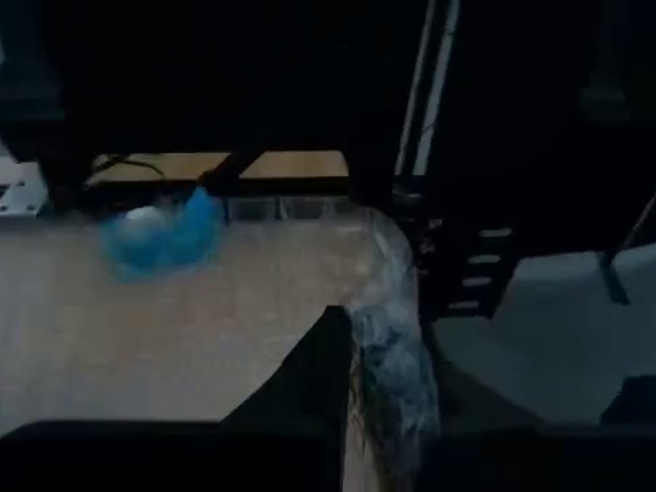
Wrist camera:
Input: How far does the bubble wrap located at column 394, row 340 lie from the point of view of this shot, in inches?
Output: about 3.3 inches
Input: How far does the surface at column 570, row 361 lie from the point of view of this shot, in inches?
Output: about 54.4 inches
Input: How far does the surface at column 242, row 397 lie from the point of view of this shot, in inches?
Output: about 14.0 inches
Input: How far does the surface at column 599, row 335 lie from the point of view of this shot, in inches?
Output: about 57.7 inches
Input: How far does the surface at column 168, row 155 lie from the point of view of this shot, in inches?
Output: about 25.6 inches
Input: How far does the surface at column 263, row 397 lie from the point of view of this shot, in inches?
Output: about 2.5 inches
